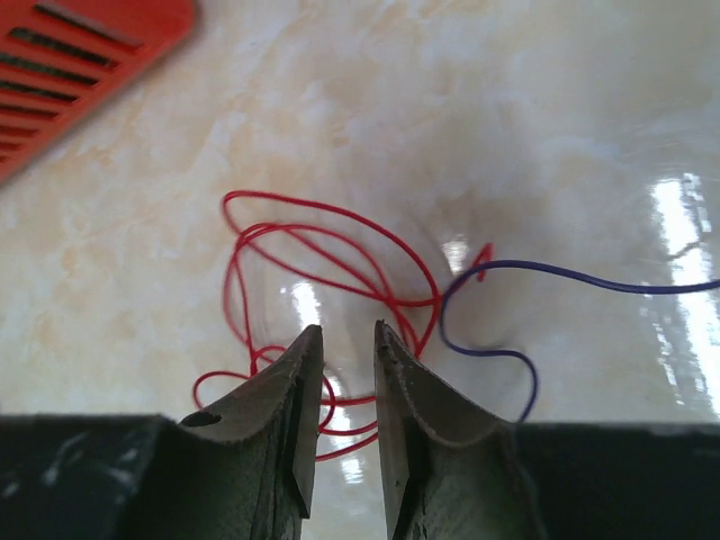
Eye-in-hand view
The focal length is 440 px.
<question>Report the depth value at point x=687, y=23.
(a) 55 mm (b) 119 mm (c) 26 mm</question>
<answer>(b)</answer>
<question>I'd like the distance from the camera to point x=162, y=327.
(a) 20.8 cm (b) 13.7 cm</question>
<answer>(a)</answer>
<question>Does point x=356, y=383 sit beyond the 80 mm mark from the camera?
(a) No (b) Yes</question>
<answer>(b)</answer>
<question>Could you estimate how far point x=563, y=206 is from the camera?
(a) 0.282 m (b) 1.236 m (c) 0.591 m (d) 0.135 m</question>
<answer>(d)</answer>
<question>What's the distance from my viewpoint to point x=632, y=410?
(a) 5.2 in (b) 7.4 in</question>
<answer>(a)</answer>
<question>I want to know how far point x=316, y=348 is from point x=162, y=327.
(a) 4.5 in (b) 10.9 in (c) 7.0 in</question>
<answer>(a)</answer>
